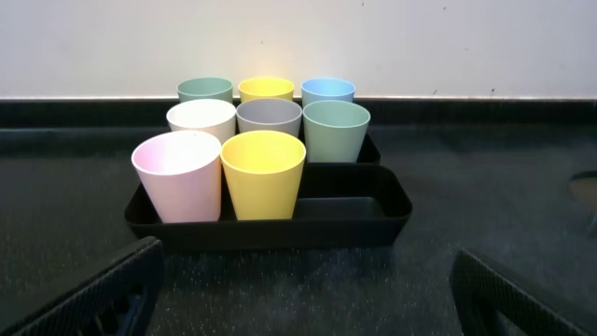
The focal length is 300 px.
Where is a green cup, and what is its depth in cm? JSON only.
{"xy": [334, 118], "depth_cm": 36.8}
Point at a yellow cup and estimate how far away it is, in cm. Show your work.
Pixel: (262, 155)
Opposite edges: (262, 130), (264, 218)
Apparent size = √((264 − 262)² + (218 − 130)²) = 88 px
True size ≈ 8.4 cm
Depth = focal length × true size / apparent size = 300 × 8.4 / 88 = 28.6 cm
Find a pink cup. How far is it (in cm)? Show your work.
Pixel: (174, 159)
Opposite edges: (176, 132), (176, 222)
Apparent size = 222 − 132 = 90 px
True size ≈ 8.6 cm
Depth = focal length × true size / apparent size = 300 × 8.6 / 90 = 28.7 cm
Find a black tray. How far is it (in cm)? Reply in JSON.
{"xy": [353, 208], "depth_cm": 33.5}
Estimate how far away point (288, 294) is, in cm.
25.1
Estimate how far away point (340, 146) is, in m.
0.324
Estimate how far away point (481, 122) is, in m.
0.517
